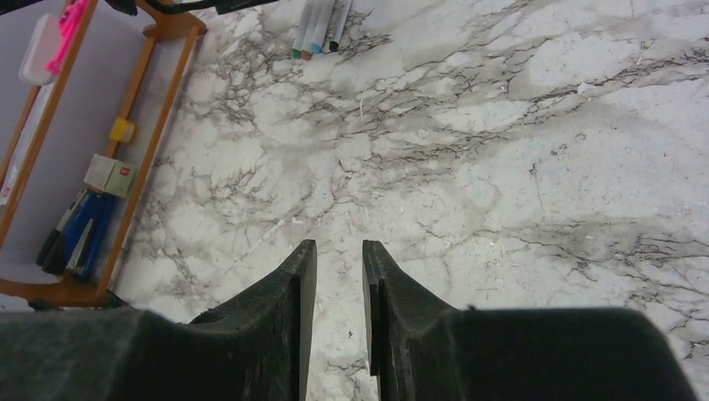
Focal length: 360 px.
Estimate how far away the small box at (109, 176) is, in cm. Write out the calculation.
Actual span ≈ 5.6 cm
Edge pixels: (104, 192), (115, 159)
Span in pixels = sqrt((115 - 104)^2 + (192 - 159)^2) = 35 px
Depth = focal length * actual span / span in pixels = 360 * 5.6 / 35 = 57.6 cm
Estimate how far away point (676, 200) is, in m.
0.207
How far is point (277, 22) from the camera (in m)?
0.498
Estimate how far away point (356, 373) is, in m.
0.296
